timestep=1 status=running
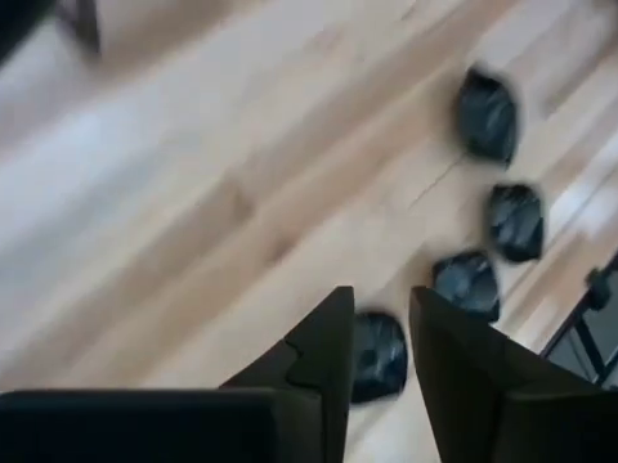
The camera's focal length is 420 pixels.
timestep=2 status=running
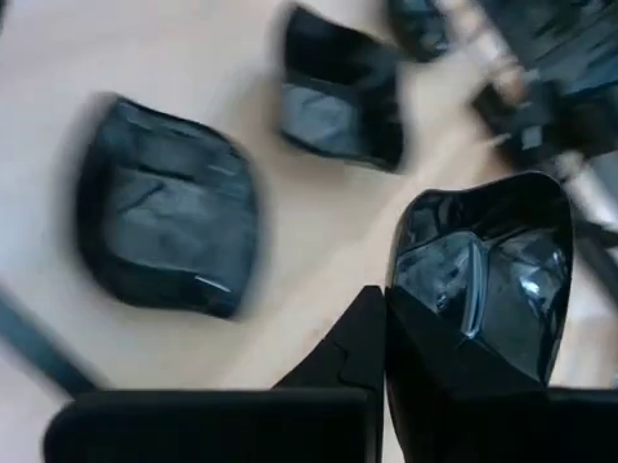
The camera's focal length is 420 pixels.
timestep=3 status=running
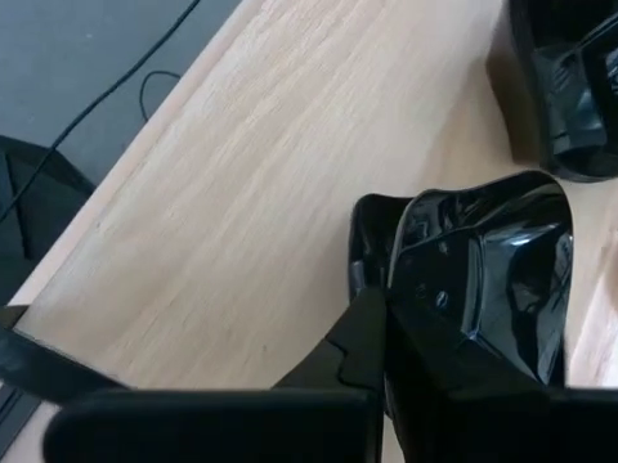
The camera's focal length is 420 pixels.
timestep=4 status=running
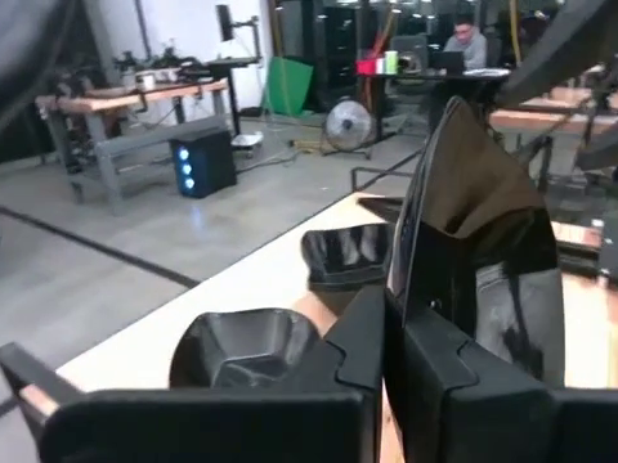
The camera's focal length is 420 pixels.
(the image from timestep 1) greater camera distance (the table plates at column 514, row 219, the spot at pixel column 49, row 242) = table plates at column 514, row 219
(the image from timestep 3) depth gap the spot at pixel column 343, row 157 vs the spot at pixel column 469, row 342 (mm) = 91
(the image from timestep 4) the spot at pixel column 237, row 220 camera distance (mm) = 3291
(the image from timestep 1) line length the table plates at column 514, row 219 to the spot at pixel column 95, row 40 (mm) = 400
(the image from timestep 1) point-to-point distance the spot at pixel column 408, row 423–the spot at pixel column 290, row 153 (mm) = 291
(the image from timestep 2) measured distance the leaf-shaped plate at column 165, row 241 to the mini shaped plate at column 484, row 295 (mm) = 132
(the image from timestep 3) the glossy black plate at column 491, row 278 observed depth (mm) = 117
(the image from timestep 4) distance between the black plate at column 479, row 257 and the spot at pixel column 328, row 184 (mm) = 3749
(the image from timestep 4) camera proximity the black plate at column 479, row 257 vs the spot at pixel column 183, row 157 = black plate at column 479, row 257
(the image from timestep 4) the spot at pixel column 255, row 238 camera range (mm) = 2956
